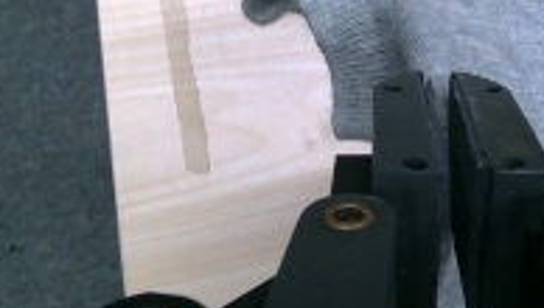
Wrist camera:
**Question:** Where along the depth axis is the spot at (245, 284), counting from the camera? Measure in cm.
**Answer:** Approx. 23.8 cm

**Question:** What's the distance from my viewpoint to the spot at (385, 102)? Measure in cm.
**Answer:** Approx. 10.3 cm

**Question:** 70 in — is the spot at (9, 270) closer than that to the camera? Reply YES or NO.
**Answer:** YES

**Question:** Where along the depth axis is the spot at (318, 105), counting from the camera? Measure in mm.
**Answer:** Approx. 253 mm

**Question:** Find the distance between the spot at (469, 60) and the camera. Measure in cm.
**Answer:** Approx. 12.4 cm

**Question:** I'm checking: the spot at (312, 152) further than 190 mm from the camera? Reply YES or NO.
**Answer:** YES

